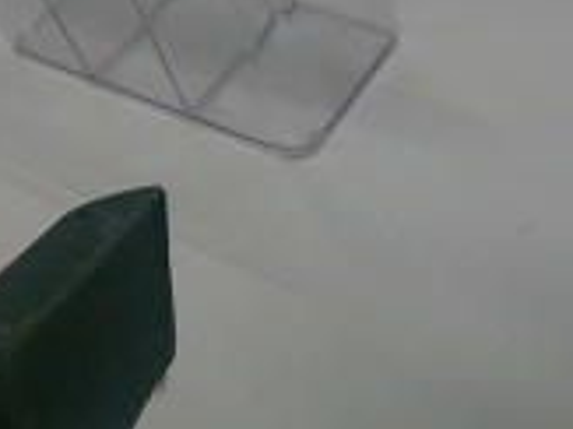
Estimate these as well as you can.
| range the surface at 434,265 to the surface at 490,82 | 6.5 centimetres |
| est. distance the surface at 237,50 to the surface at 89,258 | 12.3 centimetres |
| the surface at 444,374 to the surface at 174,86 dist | 11.5 centimetres |
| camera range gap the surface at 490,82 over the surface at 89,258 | 14.3 centimetres |
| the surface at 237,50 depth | 19.4 centimetres |
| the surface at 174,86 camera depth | 22.8 centimetres |
